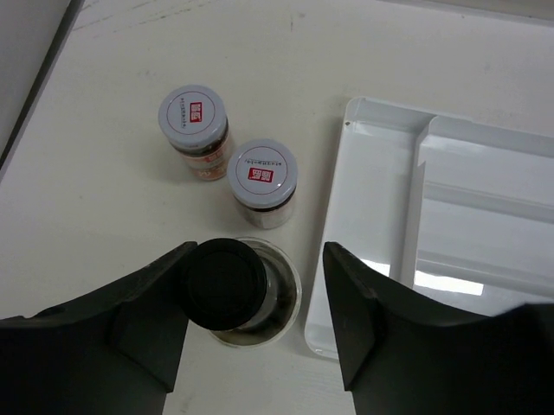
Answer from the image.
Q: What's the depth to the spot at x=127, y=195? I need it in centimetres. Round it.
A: Approx. 39cm
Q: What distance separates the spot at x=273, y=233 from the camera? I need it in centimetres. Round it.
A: Approx. 37cm
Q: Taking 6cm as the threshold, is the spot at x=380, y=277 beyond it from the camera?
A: Yes
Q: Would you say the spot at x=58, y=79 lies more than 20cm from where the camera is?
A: Yes
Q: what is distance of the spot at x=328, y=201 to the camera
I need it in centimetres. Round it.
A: Approx. 37cm
